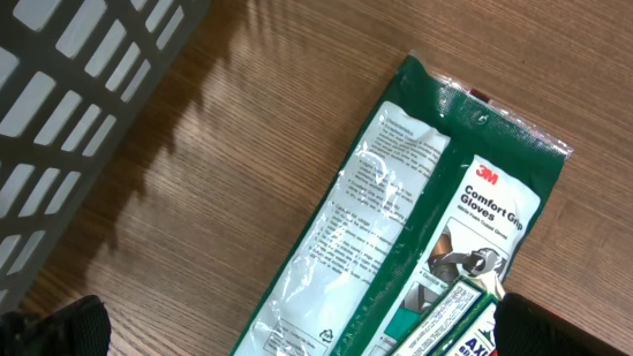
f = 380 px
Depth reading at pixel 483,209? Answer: 24.7 cm
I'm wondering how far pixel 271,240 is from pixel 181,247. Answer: 6.1 cm
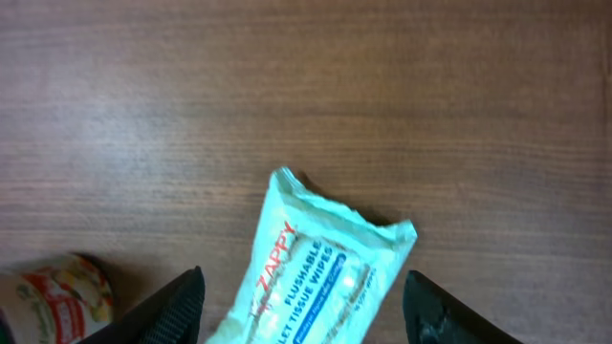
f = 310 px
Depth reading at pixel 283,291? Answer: 14.4 cm
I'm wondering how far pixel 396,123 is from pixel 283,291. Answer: 10.8 cm
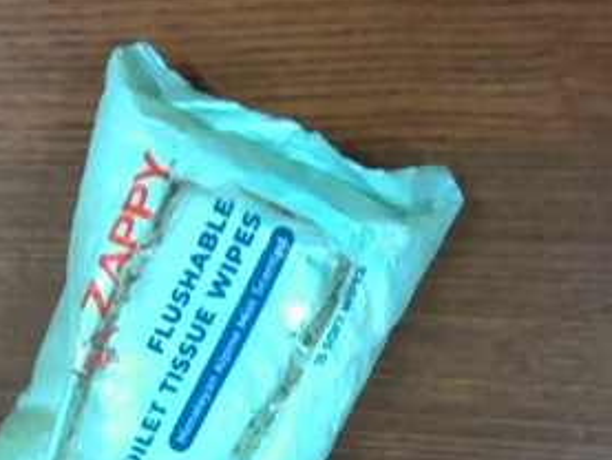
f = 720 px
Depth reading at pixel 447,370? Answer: 17.1 cm
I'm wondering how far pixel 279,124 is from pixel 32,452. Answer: 8.3 cm
